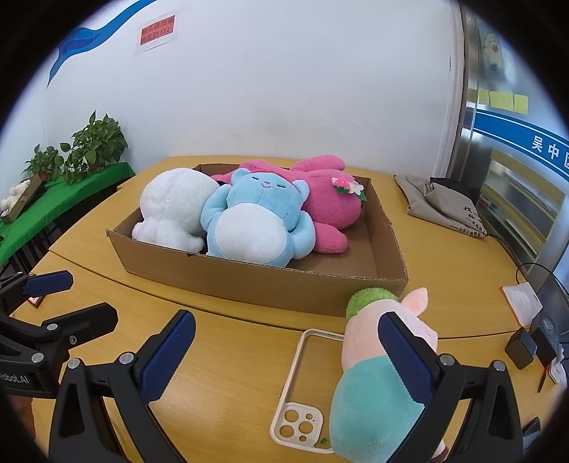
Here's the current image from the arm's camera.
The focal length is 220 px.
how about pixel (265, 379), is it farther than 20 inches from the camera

No

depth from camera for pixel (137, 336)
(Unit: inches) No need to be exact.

Approximately 9 inches.

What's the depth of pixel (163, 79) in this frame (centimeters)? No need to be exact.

70 centimeters.

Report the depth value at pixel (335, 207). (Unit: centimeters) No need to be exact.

Looks like 37 centimeters.

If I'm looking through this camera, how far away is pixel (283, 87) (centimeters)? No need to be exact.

Approximately 71 centimeters.

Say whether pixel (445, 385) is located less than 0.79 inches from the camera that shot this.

No

